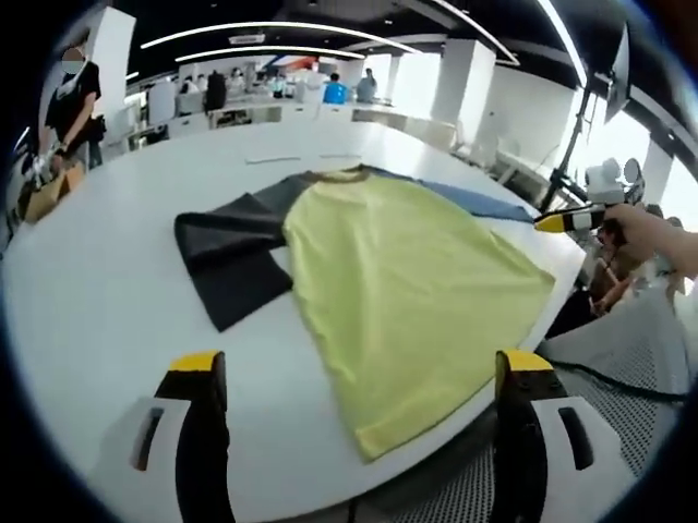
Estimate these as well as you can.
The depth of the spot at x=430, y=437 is 12.6 centimetres.
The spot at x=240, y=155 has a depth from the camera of 50.4 centimetres.
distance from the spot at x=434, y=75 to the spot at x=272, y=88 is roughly 360.9 centimetres
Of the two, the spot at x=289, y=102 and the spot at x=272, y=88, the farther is the spot at x=272, y=88.
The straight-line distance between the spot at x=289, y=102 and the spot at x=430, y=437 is 267.5 centimetres.
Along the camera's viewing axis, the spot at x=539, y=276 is 29.4 centimetres out.
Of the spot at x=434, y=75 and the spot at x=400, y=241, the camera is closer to the spot at x=400, y=241.
